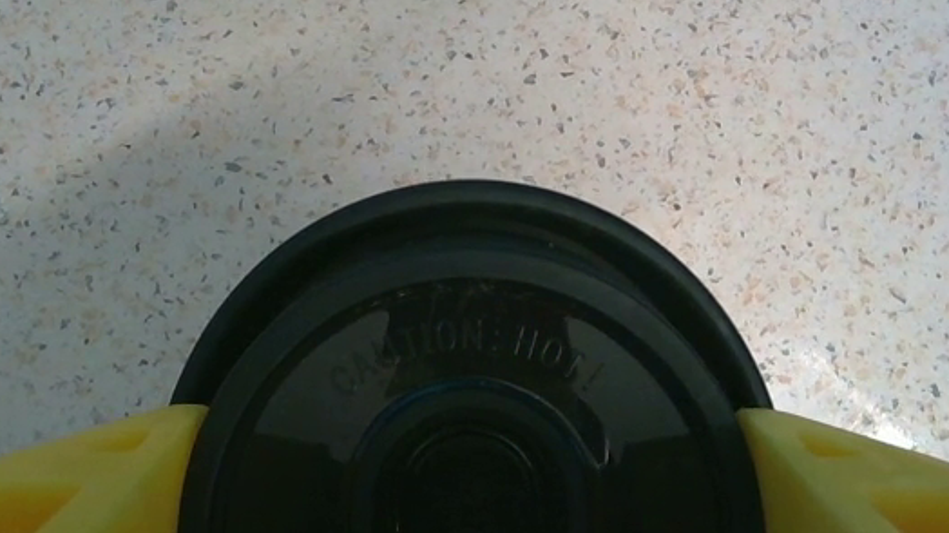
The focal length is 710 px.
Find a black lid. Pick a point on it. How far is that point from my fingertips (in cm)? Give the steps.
Where the fingertips would meet: at (471, 446), depth ≈ 9.3 cm
Black lid: at (475, 392), depth ≈ 8.4 cm
Ahead = object depth − fingertip depth = 8.4 − 9.3 = -0.9 cm
Right of the fingertips ≈ 0.0 cm
Down from the fingertips ≈ -1.0 cm
Total distance = √(ahead² + right² + down²) = √((-0.9)² + 0.0² + (-1.0)²) = 1.3 cm
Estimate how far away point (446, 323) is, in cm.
8.5
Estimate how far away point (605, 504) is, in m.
0.083
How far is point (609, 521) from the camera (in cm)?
8.2
